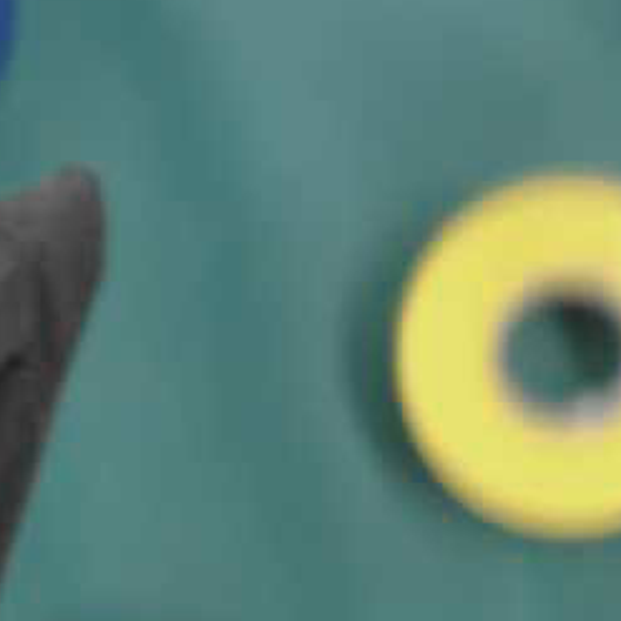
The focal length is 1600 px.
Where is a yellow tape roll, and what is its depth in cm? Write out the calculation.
Position in the image: (594, 242)
Endpoints: (507, 189), (603, 533)
Apparent size = sqrt((603 - 507)^2 + (533 - 189)^2) = 357 px
Real size: about 7.8 cm
Depth = focal length * real size / apparent size = 1600 * 7.8 / 357 = 35.0 cm
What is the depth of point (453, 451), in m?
0.35
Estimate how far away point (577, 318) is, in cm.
36.9
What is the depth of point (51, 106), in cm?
36.8
